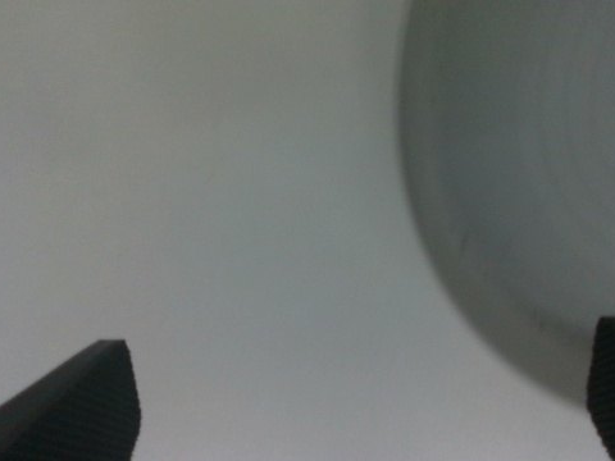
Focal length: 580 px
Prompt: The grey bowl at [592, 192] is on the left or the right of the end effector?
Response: Right

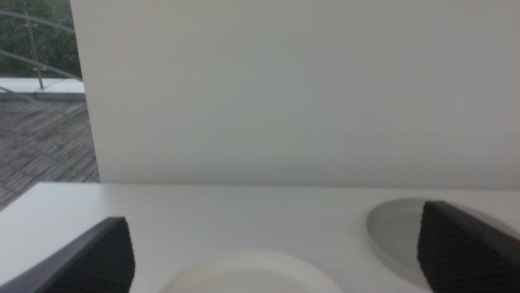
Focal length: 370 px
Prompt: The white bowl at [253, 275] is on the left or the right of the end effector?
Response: Left

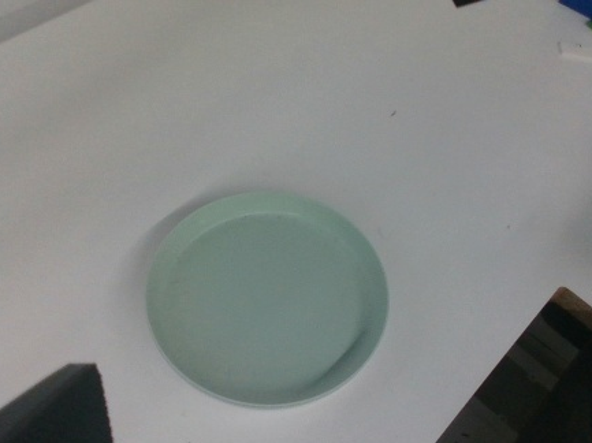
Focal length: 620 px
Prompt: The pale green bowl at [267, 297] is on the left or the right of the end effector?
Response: Left

